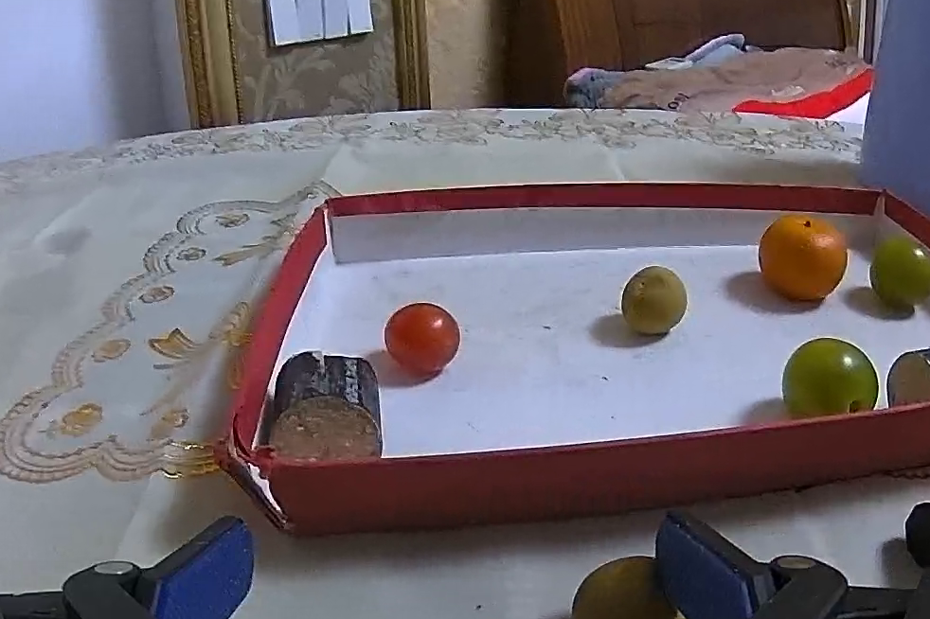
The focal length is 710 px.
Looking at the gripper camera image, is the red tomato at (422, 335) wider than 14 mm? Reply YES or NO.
YES
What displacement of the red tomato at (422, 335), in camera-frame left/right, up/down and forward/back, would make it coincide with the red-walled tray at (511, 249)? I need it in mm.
40 mm to the right, 46 mm up, 95 mm forward
